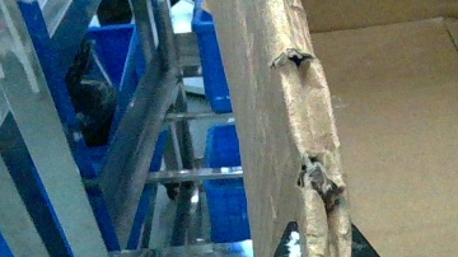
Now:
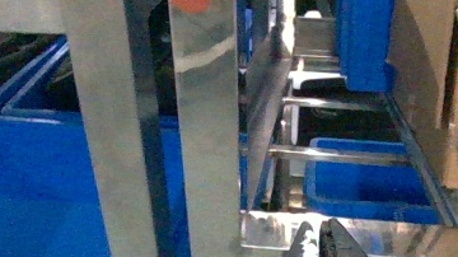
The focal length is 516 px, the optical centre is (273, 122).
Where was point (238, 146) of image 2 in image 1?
[102, 227]
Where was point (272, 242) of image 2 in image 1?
out of view
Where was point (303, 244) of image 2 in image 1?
on the gripper
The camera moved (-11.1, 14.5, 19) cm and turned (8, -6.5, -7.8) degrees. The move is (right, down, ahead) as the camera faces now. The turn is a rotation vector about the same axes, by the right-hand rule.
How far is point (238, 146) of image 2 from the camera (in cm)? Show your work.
In image 1: (102, 227)
Lens distortion: small
With the camera's turn undone = (102, 227) rotated by (-8, 6.5, 7.8) degrees = (143, 279)
Disparity in y = 279 − 146 = 133 px
Pixels from centre = 279 − 122 = 157 px
Depth = (focal length × move down − pixels from centre × move ahead) ÷ disparity = (516 × 14.5 − 157 × 19) ÷ 133 = (7482 − 2983) ÷ 133 = 4499 ÷ 133 = 33.8 cm
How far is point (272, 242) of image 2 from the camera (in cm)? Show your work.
In image 1: out of view, so can't triangulate
Estimated depth ≈ 37.0 cm
